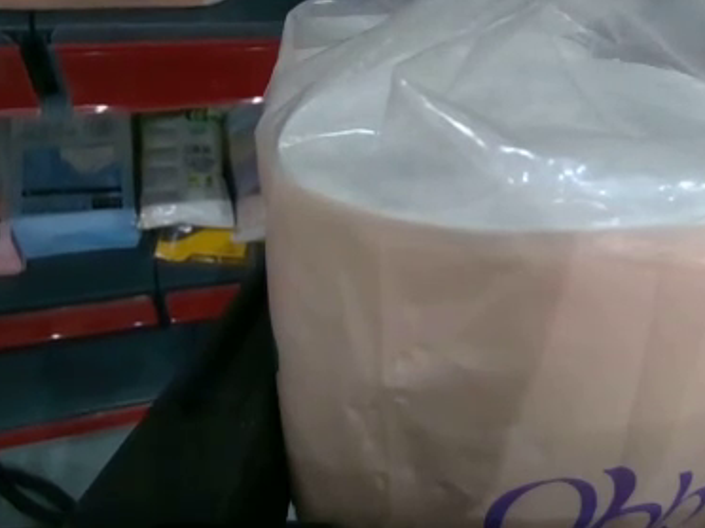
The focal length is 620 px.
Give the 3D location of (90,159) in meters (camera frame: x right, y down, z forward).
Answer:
(-0.288, -0.116, 0.742)

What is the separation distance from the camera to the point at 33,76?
0.37 meters

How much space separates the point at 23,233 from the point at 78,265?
0.06 metres

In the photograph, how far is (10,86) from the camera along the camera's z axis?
0.37 metres

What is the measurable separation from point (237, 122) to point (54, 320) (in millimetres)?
302

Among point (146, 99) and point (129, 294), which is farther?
point (129, 294)

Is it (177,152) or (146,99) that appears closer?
(146,99)

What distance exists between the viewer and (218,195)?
2.470 ft

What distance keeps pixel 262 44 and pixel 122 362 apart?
818 mm

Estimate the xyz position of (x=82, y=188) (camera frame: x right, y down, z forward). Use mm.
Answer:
(-290, -83, 729)

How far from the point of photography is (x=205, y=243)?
760mm

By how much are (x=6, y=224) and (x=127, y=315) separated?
0.495ft

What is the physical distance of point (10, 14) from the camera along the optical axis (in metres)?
0.36

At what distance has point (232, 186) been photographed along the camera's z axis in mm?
772

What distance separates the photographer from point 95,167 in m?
0.74

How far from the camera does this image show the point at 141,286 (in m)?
0.74

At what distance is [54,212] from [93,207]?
1.49 inches

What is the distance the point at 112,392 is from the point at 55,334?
338mm

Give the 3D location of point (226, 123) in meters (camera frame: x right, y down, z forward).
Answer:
(-0.152, -0.172, 0.793)

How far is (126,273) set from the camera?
746 millimetres
